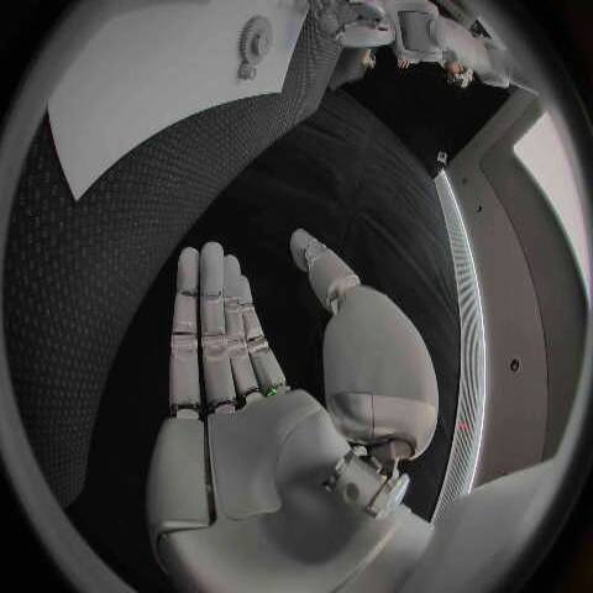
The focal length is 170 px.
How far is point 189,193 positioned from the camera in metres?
0.216

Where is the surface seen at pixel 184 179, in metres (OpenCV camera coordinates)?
(-0.154, -0.135, 0.188)

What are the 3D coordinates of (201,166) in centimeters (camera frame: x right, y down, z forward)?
(-14.0, -16.5, 20.8)

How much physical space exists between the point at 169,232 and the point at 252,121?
9.23 inches

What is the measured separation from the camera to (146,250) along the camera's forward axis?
17.5 cm

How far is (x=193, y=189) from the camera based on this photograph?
0.220 metres

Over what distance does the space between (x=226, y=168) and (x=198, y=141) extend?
0.114m

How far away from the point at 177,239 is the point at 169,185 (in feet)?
0.305

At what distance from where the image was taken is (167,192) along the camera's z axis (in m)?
0.167

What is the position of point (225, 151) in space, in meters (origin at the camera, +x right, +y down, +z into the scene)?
(-0.119, -0.210, 0.242)

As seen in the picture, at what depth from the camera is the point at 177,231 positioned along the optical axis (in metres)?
0.233

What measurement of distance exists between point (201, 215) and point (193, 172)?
0.333 ft

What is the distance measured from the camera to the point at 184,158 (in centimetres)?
16.5

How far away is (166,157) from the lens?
0.444ft

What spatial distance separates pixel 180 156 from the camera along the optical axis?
157 millimetres

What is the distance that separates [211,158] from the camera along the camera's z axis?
0.221 metres
